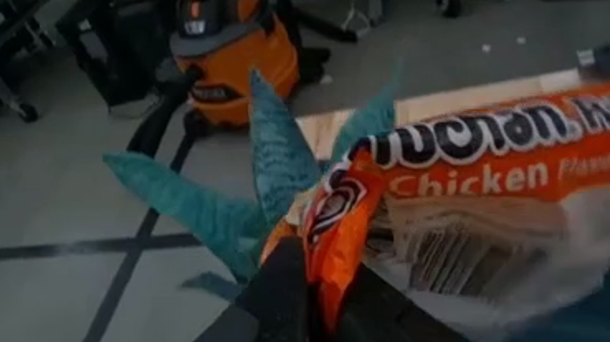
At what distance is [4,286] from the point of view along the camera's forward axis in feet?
6.62

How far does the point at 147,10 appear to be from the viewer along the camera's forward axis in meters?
2.57

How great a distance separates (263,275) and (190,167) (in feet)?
7.20

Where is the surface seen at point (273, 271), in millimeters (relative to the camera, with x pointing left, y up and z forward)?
(5, -16, 86)

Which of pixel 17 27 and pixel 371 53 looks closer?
pixel 371 53

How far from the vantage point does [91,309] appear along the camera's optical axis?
1.78 metres

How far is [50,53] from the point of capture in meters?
3.94

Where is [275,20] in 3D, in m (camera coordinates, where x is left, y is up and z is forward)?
(0.122, 0.597, 2.126)

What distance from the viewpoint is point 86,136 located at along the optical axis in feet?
9.09

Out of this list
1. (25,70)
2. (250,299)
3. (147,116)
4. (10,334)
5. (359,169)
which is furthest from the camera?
(25,70)

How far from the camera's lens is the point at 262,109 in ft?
1.13

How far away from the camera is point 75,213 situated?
2.25 meters

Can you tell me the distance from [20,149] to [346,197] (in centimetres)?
322.4

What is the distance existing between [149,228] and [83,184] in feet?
1.98

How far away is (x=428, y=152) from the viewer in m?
0.11

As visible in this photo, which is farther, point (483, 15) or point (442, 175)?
point (483, 15)

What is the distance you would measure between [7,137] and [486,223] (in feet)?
11.36

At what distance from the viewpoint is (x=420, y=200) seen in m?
0.11

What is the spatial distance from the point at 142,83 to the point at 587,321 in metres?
2.82

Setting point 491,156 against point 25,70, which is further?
point 25,70

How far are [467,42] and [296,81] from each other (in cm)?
70.4

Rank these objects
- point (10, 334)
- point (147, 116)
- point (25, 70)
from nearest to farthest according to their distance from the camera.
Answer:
point (10, 334), point (147, 116), point (25, 70)

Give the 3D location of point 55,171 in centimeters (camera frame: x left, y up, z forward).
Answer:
(125.4, 0.0, 259.3)
